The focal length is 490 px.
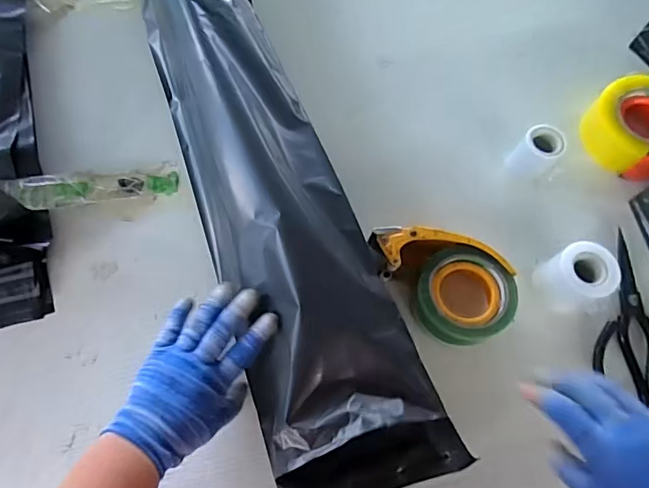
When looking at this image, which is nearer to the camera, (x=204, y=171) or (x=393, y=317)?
(x=393, y=317)

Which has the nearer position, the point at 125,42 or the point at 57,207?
the point at 57,207

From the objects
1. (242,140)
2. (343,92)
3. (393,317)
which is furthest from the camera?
(343,92)

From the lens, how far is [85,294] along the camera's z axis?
0.525 meters

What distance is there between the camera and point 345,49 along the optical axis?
2.236ft

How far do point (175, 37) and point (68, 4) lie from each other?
181 mm

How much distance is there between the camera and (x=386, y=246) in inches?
20.27

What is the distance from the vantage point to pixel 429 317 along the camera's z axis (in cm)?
50.9

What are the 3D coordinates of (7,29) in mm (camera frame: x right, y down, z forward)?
(-396, -266, 595)

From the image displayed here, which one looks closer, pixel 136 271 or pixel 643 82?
pixel 136 271

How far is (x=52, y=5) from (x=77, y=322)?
1.362ft

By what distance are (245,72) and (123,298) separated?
28.3 cm

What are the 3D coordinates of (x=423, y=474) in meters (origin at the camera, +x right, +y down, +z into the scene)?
(0.093, 0.221, 0.463)

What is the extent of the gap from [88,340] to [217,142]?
0.844ft

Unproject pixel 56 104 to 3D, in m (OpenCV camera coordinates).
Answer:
(-0.330, -0.169, 0.584)

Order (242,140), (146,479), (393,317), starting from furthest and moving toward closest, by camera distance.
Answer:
(242,140) → (393,317) → (146,479)

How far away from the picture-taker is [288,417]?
42.4 cm

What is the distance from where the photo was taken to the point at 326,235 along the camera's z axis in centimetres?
48.1

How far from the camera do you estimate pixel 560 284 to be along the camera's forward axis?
20.95 inches

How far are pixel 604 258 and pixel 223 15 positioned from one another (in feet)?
1.603

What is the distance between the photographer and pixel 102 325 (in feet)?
1.701

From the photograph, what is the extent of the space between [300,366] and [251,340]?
5.3 cm

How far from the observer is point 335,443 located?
0.417m
